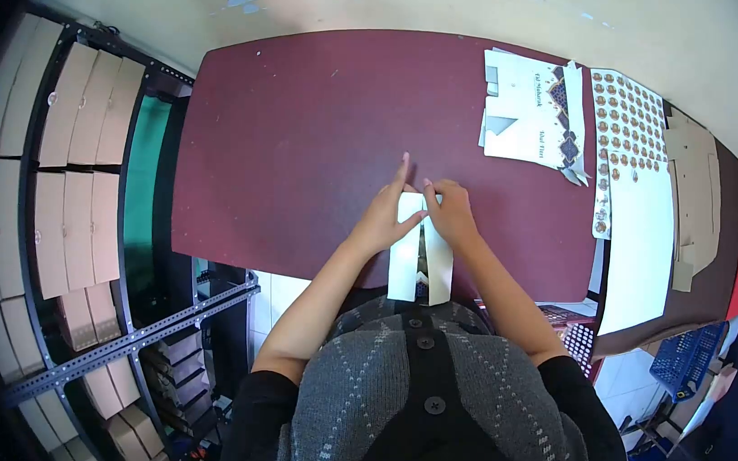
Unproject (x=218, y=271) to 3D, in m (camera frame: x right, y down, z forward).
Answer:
(-0.853, 0.234, 1.396)

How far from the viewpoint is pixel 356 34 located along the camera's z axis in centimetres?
58.1

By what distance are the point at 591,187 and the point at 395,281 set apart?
0.53 m

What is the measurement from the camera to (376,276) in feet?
1.99

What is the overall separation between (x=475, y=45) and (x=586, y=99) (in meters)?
0.32

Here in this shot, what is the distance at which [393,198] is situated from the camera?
429 mm

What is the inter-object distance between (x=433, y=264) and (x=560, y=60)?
63.5cm

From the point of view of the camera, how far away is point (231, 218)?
66.3cm

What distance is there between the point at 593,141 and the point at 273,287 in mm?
1568

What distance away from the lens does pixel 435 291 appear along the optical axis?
17.29 inches

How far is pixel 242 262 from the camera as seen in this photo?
2.207 ft

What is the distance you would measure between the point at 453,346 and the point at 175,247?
2.672 feet

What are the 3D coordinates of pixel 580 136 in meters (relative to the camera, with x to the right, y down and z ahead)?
(0.506, -0.227, 0.497)

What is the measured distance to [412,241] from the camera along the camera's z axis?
46.1 cm

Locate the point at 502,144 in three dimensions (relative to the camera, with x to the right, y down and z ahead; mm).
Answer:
(292, -191, 543)

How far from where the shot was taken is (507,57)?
1.689 feet

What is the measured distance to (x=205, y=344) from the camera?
1.55 m

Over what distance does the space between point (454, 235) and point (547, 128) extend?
0.38 metres
